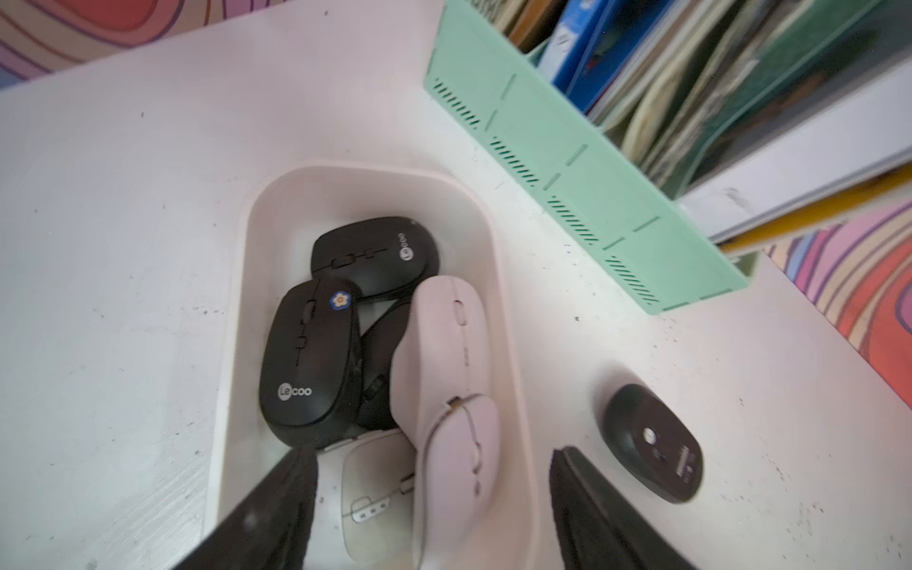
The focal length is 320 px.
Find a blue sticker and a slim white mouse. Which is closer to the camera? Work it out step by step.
Blue sticker: pixel (340, 301), depth ≈ 21.0 cm
Slim white mouse: pixel (438, 369), depth ≈ 18.8 cm
Compare the depths: 18.8 < 21.0
Answer: slim white mouse
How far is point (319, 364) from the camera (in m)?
0.191
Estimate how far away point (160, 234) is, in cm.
22.9
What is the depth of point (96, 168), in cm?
23.1
